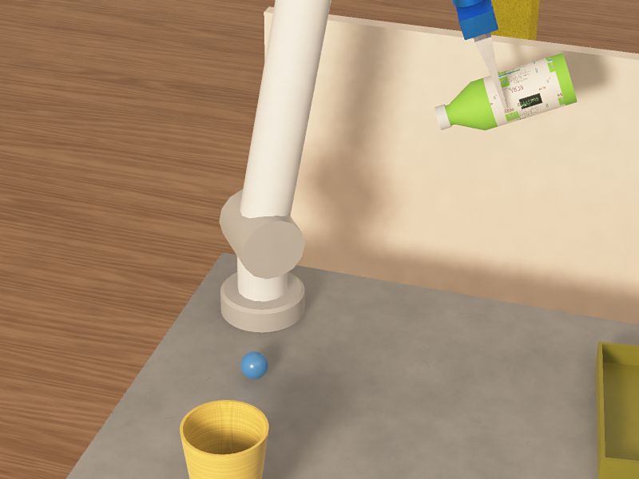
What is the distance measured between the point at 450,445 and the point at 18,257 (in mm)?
1837

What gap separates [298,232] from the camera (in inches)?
67.27

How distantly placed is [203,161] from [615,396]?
82.09 inches

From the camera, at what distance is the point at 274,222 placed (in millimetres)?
1688

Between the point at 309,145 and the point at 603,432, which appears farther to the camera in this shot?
the point at 309,145

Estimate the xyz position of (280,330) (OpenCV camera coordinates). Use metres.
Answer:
(-0.048, 0.112, 1.765)

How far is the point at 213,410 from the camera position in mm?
1465

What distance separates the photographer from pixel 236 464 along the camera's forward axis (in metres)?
1.400

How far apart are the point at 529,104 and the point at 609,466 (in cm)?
46.6

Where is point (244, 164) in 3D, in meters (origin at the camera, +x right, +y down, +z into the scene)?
(-0.187, -0.187, 3.592)

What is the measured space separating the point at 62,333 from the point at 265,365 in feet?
4.531

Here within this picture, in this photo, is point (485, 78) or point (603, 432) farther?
point (485, 78)

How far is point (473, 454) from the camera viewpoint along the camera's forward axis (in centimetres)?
156.9

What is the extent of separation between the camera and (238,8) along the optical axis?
4455mm

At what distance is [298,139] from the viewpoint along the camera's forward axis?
5.451 ft

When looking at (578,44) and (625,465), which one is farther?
(578,44)

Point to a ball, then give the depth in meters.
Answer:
(254, 365), 1.662 meters

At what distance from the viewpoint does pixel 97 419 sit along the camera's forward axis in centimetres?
272.7
